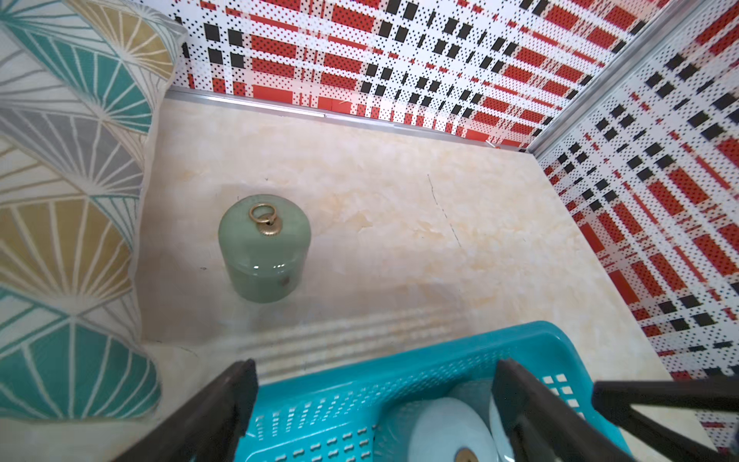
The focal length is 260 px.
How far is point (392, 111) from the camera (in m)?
0.569
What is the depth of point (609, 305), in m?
0.486
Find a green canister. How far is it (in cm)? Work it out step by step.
Position in the image: (265, 226)
Opposite edges: (247, 299), (275, 195)
Apparent size = √((275 - 247)² + (299 - 195)²) = 108 px
Physical size ≈ 10.7 cm
Depth = focal length × physical size / apparent size = 260 × 10.7 / 108 = 25.8 cm
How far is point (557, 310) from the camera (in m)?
0.433
